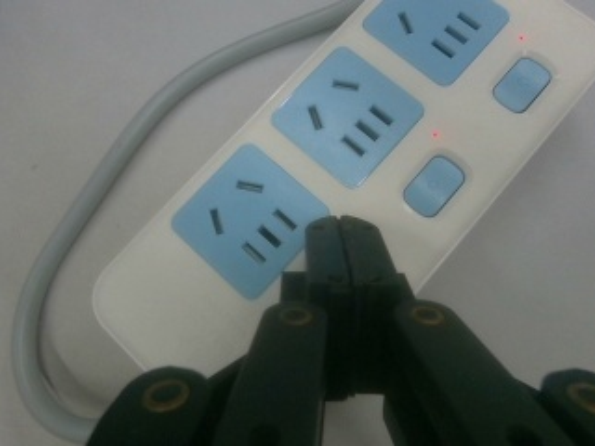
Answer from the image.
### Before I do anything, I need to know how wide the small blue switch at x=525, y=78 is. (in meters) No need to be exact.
0.01 meters

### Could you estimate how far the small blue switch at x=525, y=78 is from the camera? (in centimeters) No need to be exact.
12 centimeters

